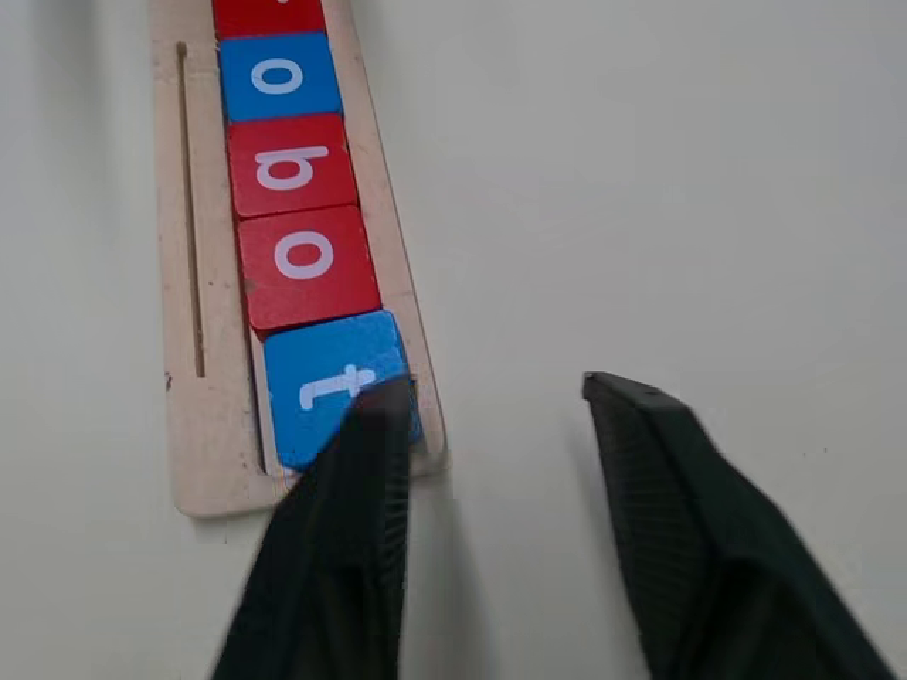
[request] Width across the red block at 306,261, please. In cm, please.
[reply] roughly 2.8 centimeters
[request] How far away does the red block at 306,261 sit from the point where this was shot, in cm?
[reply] roughly 12.8 centimeters
